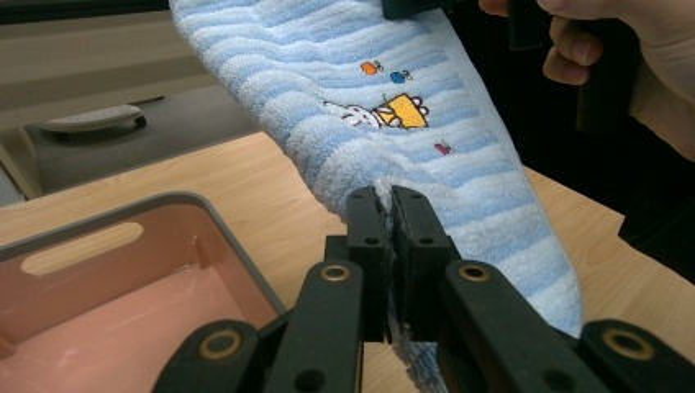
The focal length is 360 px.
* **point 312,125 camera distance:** 13.3 centimeters
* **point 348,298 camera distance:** 6.3 centimeters
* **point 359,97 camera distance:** 17.5 centimeters
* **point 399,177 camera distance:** 13.0 centimeters
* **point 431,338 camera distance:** 8.3 centimeters
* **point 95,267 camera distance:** 30.1 centimeters
